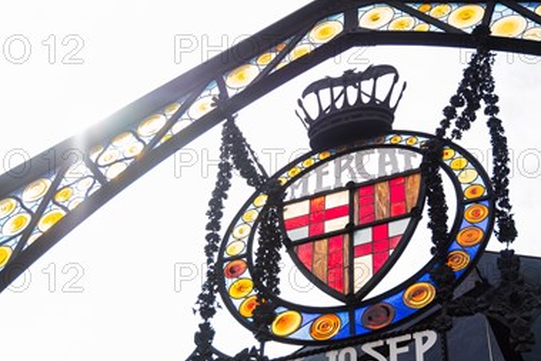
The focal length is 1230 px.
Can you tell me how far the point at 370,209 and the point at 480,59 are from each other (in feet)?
4.75

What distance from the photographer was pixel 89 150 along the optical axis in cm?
1072

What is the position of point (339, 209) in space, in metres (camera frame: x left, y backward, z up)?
(-0.52, -9.32, -0.22)

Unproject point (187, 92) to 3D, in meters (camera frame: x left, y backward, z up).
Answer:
(0.73, -10.94, 0.78)

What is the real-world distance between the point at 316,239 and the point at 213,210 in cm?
85

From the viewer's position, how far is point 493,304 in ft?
25.6

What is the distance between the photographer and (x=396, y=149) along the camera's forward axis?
955 centimetres

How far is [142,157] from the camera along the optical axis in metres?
10.5

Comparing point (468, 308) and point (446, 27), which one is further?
point (446, 27)

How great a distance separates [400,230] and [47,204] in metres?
3.17

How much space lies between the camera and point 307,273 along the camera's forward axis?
8970 mm

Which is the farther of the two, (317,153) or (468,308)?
(317,153)

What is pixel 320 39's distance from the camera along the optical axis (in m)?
10.9

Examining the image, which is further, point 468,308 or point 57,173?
point 57,173

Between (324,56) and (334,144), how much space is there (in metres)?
1.15

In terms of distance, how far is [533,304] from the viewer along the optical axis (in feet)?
25.4

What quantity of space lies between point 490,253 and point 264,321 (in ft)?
16.7

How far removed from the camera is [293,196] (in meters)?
9.62

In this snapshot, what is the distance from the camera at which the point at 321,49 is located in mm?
10693

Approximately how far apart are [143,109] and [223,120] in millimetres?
806

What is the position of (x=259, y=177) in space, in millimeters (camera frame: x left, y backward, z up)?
(90, -9730, 22)
